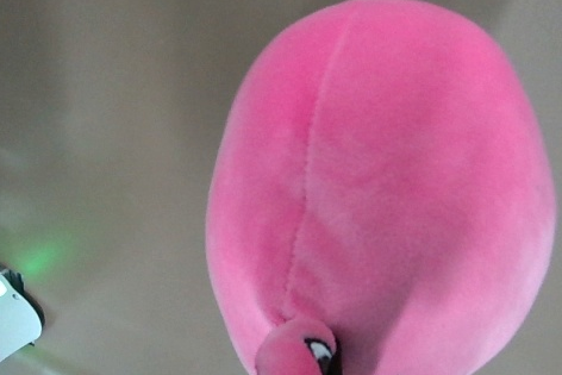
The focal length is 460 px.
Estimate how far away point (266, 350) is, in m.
0.139
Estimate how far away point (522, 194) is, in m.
0.205
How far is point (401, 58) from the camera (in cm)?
21.6
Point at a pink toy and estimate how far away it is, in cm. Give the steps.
Location: (382, 211)
Endpoints: (209, 272), (552, 191)
Apparent size = sqrt((552 - 209)^2 + (272 - 191)^2) = 352 px
Actual size ≈ 16.3 cm
Distance = focal length * actual size / apparent size = 460 * 16.3 / 352 = 21.3 cm
